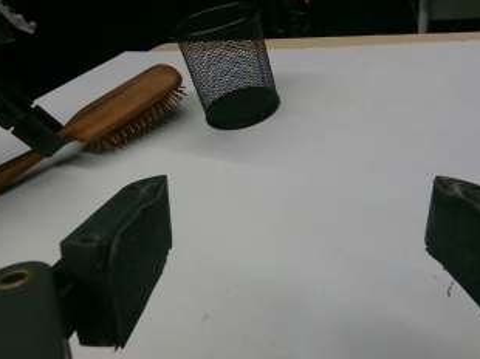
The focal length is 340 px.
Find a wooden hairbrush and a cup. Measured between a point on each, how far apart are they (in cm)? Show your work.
Wooden hairbrush: at (135, 107), depth ≈ 34.8 cm
Cup: at (217, 36), depth ≈ 28.2 cm
Gap in the image plane ≈ 10.6 cm
Depth gap = 34.8 - 28.2 = 6.6 cm
Total distance = √(gap in the image plane² + depth gap²) = √(10.6² + 6.6²) = 12.5 cm
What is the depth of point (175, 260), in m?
0.23
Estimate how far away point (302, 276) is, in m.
0.20
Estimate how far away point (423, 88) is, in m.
0.33
